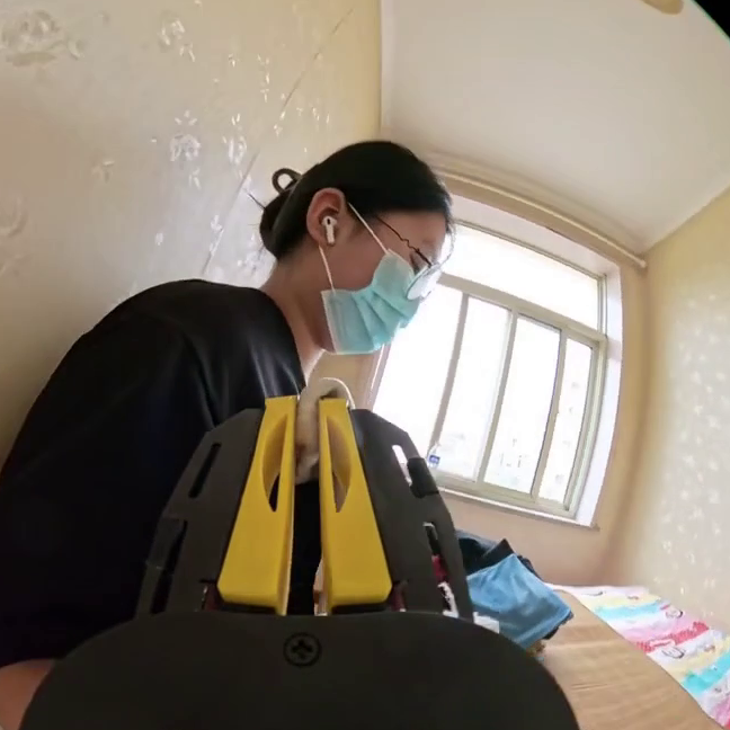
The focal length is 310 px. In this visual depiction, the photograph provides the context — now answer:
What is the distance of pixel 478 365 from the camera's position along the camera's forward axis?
2615 millimetres

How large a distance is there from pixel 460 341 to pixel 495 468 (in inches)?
42.22

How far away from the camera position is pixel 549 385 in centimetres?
265.2

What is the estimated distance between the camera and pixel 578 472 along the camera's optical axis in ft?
8.075

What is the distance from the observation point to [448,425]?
2.484 meters

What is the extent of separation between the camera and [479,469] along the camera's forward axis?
2.413 meters

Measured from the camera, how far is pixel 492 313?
8.978 ft

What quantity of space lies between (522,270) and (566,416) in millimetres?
1381

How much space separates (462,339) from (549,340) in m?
0.903

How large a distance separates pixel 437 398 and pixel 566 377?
1.323m

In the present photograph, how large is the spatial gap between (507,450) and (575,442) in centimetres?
75.4

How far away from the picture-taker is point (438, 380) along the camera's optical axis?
2550mm

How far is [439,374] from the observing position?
2562mm

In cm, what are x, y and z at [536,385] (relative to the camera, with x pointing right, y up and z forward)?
(153.7, -14.3, 263.8)

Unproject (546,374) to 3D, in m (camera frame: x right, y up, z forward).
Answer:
(1.659, -0.043, 2.671)

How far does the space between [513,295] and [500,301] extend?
153 mm

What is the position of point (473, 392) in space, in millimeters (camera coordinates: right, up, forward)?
(905, -208, 2561)

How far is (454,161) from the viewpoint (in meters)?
2.608
